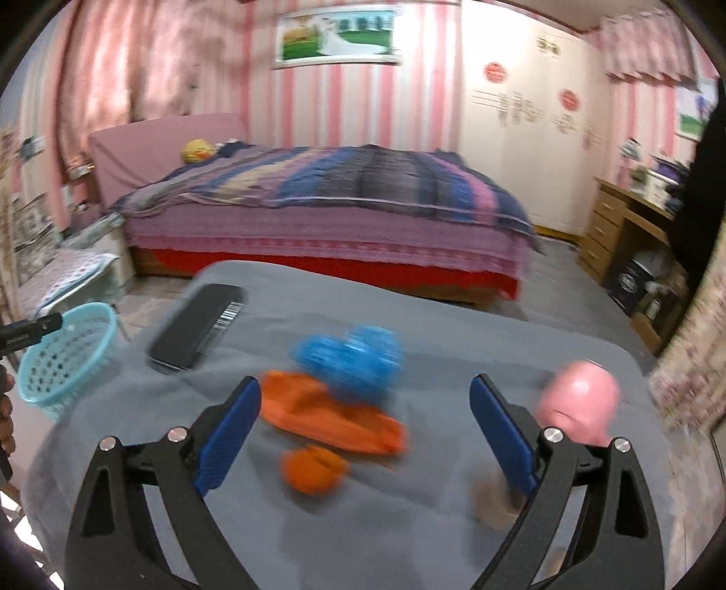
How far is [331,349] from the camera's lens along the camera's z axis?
0.237 metres

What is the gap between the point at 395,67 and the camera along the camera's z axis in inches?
81.17

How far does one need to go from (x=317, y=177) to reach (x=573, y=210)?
7.928 feet

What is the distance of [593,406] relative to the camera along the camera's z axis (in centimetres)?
16.2

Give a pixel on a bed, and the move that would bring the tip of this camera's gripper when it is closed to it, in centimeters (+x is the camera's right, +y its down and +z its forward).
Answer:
(340,213), offset (-8.5, -34.8, 87.5)

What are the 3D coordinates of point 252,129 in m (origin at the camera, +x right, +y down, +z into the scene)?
(-1.239, -1.890, 2.538)

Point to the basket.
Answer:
(68, 359)

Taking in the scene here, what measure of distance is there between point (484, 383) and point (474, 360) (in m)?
0.196

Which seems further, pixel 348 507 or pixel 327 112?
pixel 327 112

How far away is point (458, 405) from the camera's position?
0.798 ft

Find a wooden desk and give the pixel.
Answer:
(626, 227)

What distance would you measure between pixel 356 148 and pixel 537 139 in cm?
160.8

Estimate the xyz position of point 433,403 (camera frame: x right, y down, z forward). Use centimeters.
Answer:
(6.5, 9.9, 24.5)

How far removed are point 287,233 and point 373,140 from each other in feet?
6.703

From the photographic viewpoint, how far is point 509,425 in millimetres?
75

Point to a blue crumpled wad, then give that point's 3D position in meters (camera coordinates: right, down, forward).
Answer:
(354,359), at (-0.008, 0.051, 0.231)

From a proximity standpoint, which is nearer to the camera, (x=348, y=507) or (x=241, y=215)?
(x=348, y=507)

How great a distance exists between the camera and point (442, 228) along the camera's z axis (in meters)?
0.980

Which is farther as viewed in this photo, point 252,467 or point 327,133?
point 327,133

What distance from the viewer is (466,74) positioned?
1.594 metres

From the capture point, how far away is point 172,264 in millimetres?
1240

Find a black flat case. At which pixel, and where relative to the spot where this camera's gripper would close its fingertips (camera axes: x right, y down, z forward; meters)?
[195, 327], offset (-0.207, -0.001, 0.168)

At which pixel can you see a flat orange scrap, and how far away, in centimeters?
(331,418), 22.2 centimeters
